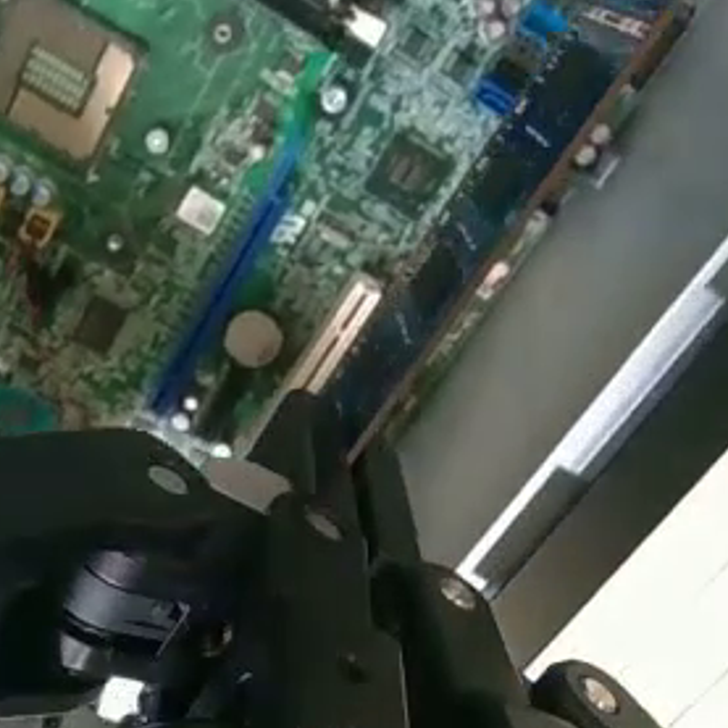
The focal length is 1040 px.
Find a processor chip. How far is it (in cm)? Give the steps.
Pixel: (59, 72)
Endpoints: (22, 128), (85, 16)
Size in the image = √((85 − 22)² + (128 − 16)²) = 129 px
Physical size ≈ 4.0 cm
Depth = focal length × physical size ÷ size in the image = 1040 × 4.0 ÷ 129 = 32.2 cm
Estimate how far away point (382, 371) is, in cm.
15.1
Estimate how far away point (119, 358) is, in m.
0.371
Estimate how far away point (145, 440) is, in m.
0.118
